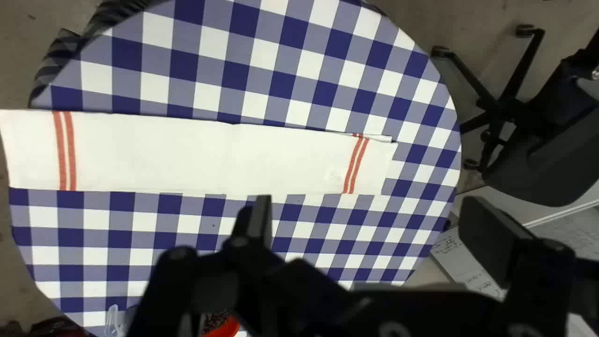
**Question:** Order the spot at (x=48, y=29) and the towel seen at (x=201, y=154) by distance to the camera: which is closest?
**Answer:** towel seen at (x=201, y=154)

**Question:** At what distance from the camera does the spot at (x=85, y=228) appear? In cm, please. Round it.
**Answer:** 63

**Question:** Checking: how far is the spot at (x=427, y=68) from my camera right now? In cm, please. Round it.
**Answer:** 65

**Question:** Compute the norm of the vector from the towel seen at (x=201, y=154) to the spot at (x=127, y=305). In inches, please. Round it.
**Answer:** 16

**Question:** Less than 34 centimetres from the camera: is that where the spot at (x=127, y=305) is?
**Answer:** No.

